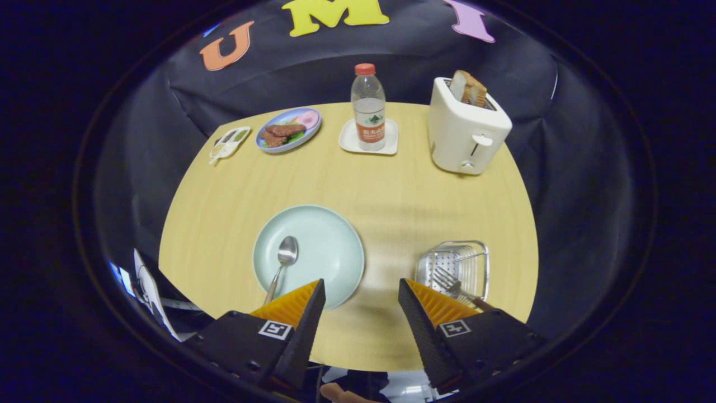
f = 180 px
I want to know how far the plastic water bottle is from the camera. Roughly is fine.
Estimated at 24 centimeters.
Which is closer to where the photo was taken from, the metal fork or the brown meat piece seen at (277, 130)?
That would be the metal fork.
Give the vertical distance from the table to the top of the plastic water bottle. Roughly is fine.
Its top is 22 centimeters up.
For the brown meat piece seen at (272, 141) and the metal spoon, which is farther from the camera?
I'd go with the brown meat piece.
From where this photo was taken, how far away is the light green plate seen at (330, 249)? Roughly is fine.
Somewhere near 29 centimeters.
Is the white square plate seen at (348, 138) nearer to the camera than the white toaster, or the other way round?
Should be the white toaster.
